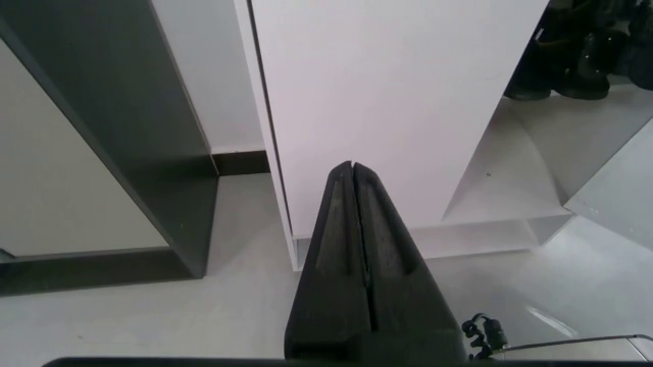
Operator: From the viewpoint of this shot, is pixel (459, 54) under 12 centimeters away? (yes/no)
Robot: no
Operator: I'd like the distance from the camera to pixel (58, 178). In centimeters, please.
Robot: around 32.0 centimeters
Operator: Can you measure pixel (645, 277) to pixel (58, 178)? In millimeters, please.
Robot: around 840 millimeters
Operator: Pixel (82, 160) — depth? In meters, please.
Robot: around 0.304 meters
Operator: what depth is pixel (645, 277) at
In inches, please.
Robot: around 21.6 inches
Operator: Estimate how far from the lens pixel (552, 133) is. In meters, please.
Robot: around 0.499 meters
